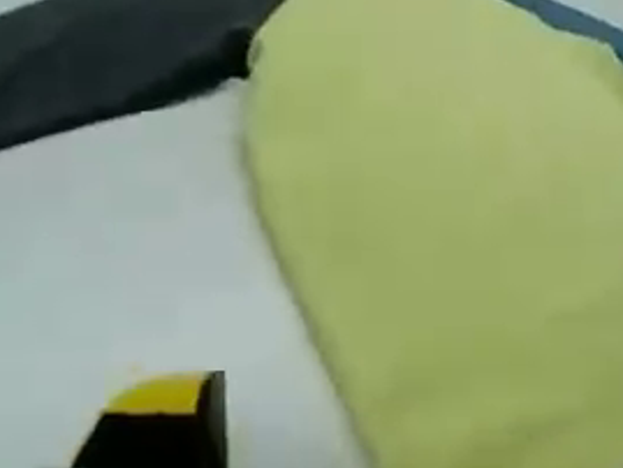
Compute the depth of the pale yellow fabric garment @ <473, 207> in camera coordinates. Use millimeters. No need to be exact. Close to 229mm.
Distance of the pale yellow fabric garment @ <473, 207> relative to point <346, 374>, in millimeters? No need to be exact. Straight line: 109mm.
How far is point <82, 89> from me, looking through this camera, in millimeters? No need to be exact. Its depth is about 223mm.
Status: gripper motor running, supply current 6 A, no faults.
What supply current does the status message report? 6 A
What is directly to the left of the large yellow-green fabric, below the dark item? A plain white surface is to the left of the yellow-green fabric.
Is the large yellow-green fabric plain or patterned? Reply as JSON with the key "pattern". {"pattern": "plain"}
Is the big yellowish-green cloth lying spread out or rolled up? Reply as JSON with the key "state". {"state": "spread out"}
